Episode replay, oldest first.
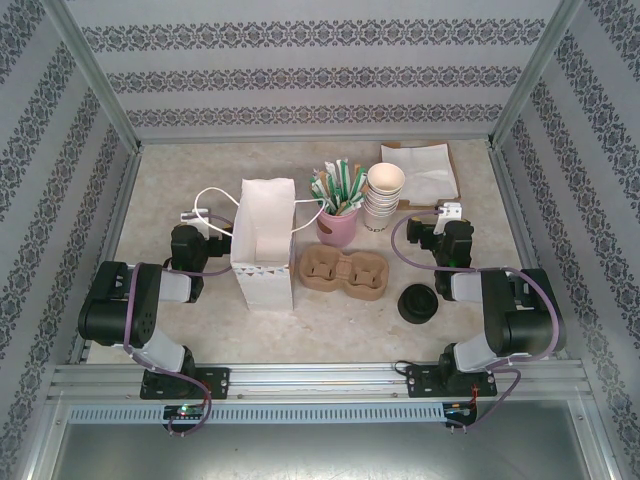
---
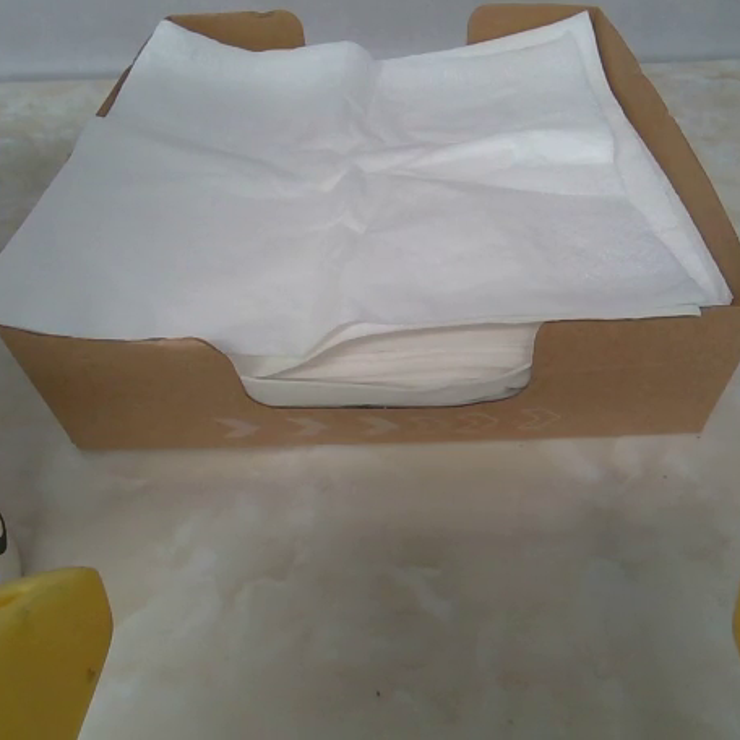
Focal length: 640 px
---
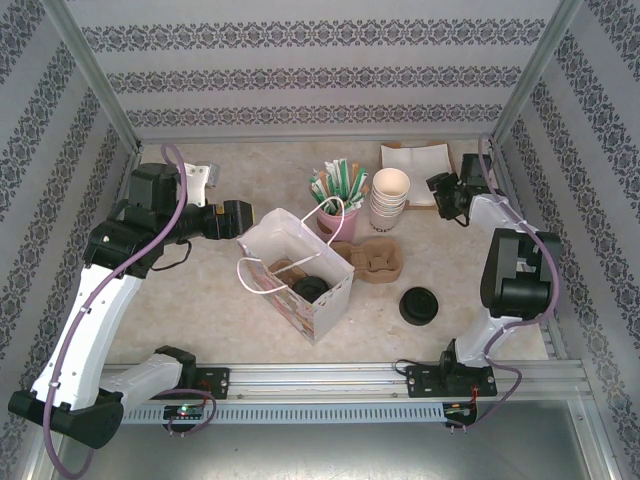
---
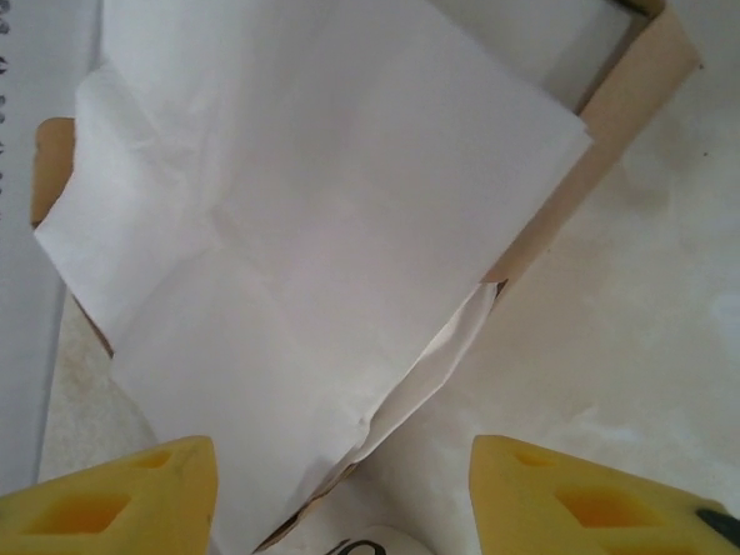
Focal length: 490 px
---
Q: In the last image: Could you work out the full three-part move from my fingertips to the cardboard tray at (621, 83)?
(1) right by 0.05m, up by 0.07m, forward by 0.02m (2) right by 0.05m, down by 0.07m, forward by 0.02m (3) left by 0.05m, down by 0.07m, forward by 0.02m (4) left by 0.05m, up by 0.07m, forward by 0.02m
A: 1
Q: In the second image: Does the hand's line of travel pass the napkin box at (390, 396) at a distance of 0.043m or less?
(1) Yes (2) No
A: 1
